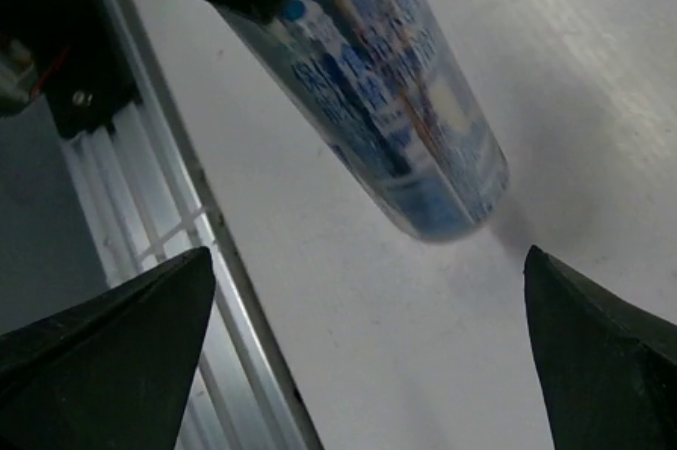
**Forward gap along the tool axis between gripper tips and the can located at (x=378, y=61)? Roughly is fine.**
0.05 m

